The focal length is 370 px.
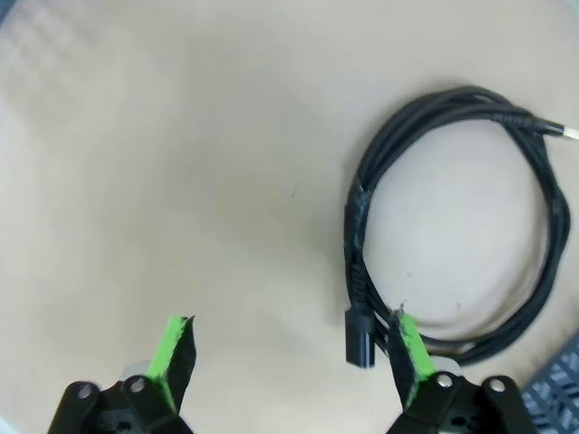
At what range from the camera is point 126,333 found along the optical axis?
8.55 inches

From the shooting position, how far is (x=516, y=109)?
0.168m

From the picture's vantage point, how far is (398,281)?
0.681ft

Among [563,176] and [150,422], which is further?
[563,176]

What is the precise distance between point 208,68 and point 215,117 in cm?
2.7

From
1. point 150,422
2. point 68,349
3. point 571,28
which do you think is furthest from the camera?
point 68,349

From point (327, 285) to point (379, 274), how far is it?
31 millimetres

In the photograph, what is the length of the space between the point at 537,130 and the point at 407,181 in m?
0.084

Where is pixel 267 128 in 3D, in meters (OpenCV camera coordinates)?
(-0.011, -0.046, 0.187)

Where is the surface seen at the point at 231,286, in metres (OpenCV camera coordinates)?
(-0.034, 0.040, 0.208)

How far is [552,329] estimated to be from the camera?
220 mm

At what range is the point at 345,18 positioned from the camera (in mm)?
172

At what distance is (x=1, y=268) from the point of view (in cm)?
20.7

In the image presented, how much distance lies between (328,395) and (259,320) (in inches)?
2.99

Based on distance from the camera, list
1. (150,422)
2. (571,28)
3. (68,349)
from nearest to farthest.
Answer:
(150,422), (571,28), (68,349)

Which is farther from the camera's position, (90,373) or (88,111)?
(90,373)

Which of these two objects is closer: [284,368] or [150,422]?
[150,422]

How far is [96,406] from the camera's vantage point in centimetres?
9.5

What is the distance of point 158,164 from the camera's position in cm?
19.1

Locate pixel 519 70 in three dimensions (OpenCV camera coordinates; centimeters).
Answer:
(13.8, -8.9, 17.6)

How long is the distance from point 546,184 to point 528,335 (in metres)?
0.117

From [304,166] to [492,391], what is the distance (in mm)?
140

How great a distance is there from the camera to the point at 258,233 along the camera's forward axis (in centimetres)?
20.1
